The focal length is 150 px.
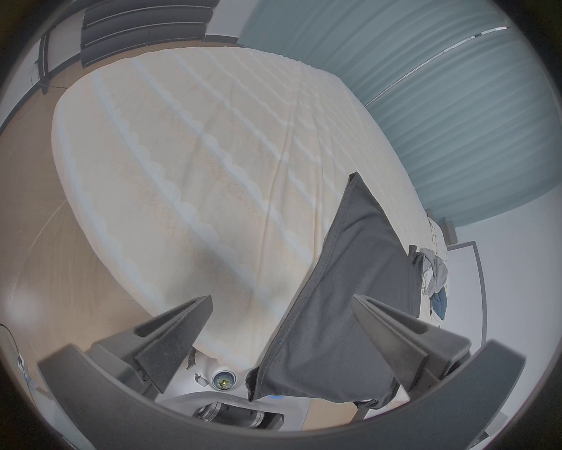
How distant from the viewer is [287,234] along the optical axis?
0.613 feet

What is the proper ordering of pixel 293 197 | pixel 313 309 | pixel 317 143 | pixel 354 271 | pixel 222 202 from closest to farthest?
pixel 222 202, pixel 313 309, pixel 293 197, pixel 354 271, pixel 317 143

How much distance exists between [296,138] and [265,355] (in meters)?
0.32

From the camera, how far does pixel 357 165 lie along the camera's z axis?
0.36m

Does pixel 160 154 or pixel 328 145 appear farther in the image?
pixel 328 145

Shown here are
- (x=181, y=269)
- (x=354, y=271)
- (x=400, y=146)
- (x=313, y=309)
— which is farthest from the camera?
(x=400, y=146)

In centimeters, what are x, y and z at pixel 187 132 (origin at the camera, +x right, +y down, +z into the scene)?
(-10.9, -10.8, 14.5)

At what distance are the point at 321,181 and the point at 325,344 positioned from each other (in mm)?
247

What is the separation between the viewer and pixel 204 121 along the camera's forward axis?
0.16 m

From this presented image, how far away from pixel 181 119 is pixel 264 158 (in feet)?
0.39

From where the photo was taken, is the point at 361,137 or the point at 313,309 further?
the point at 361,137

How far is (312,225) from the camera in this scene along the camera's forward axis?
21.3 centimetres

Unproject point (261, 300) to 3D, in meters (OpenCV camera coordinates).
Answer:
(-0.019, 0.080, 0.148)

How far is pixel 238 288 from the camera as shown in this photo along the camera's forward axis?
5.49 inches

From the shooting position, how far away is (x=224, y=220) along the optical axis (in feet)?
0.49

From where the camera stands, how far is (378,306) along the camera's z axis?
0.07 meters

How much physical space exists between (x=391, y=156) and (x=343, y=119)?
548mm

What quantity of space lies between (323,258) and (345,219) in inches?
3.77

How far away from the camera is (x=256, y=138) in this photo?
0.20 m

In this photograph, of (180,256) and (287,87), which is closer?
(180,256)

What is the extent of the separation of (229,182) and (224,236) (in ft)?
0.20

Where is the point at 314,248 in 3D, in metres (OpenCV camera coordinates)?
(0.047, 0.033, 0.205)

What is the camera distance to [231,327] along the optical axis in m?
0.13
